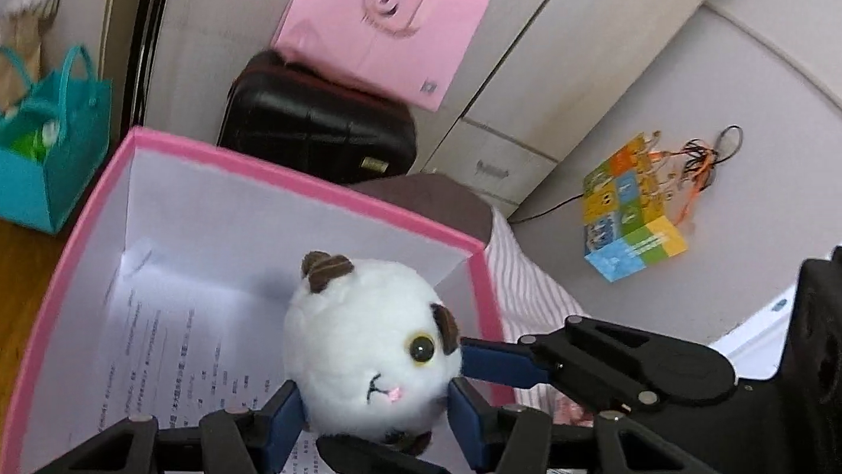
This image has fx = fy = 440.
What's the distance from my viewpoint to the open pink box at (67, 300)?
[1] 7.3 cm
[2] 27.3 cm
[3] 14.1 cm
[3] 14.1 cm
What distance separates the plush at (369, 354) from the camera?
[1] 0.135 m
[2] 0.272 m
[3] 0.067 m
[1] 0.135 m
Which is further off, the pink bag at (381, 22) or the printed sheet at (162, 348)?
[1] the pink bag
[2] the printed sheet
[1] the pink bag
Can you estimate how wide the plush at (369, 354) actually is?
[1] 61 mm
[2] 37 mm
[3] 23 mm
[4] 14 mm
[1] 61 mm
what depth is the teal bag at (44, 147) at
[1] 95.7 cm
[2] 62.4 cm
[2] 62.4 cm
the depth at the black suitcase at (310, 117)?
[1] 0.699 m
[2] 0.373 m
[1] 0.699 m
